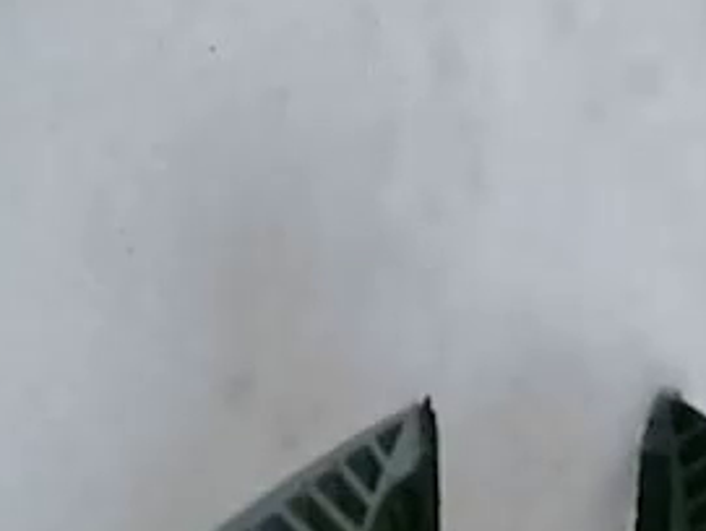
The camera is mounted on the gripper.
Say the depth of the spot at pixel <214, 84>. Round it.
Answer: 19 cm.
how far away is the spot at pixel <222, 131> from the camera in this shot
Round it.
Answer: It's 18 cm away.
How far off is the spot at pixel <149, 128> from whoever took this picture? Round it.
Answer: About 19 cm.
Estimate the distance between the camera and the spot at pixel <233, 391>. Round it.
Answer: 17 cm.
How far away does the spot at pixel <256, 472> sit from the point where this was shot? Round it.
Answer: Looks like 17 cm.
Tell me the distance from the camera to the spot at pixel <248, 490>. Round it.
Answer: It's roughly 17 cm from the lens.
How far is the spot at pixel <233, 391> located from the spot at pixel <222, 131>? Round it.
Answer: Around 4 cm, point to point.
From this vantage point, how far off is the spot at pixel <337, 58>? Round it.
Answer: Its depth is about 18 cm.
